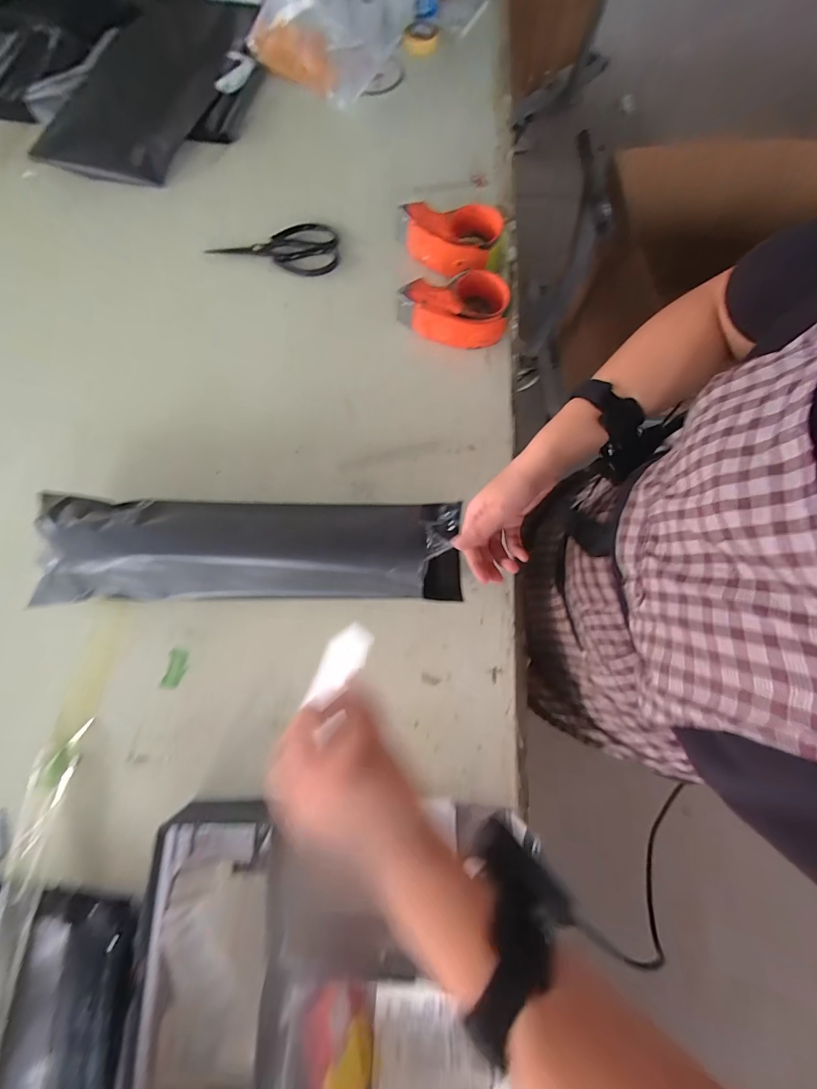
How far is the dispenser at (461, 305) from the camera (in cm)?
59.1
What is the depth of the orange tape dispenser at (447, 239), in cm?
62.7
